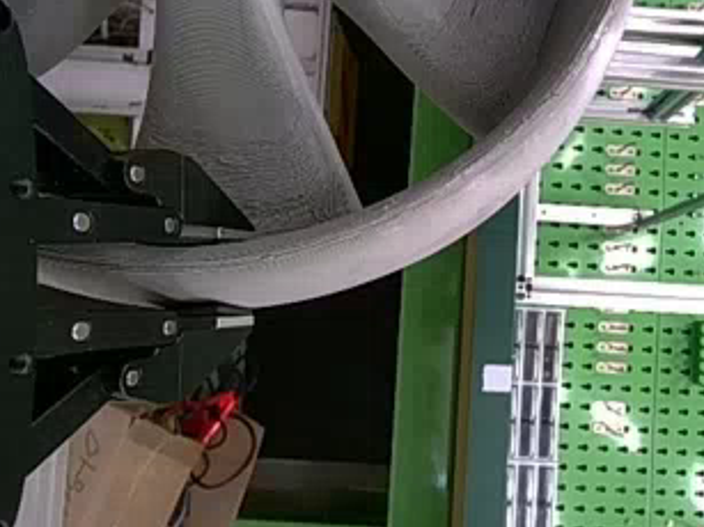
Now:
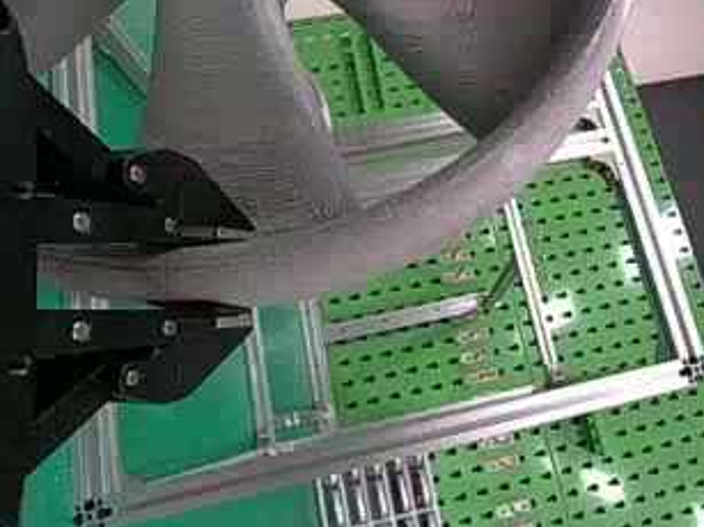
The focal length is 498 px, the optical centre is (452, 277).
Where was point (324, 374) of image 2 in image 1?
hidden
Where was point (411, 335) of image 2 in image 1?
[561, 232]
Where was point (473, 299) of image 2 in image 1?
[628, 214]
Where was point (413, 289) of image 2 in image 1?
[572, 190]
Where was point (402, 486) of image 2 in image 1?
[536, 359]
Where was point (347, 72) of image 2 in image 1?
out of view
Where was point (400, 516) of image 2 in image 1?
[527, 383]
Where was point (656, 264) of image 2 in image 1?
out of view
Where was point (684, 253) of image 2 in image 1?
out of view
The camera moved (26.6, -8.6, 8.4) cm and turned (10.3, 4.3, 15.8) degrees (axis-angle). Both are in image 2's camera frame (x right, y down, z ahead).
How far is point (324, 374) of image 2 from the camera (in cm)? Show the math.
Same point in image 1: hidden, so can't triangulate
Estimated depth: about 111.6 cm
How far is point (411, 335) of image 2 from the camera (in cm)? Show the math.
Same point in image 1: (561, 232)
Lens distortion: small
With the camera's turn undone = (561, 232) rotated by (-10.3, -4.3, -15.8) degrees = (518, 298)
Parallax in x = 518 - 411 = 107 px
Pixels from centre = 518 - 452 = 66 px
Depth = (focal length * move right - pixels from centre * move ahead) / parallax = (498 * 26.6 - 66 * 8.4) / 107 = (13246.8 - 554.4) / 107 = 12692.4 / 107 = 118.6 cm
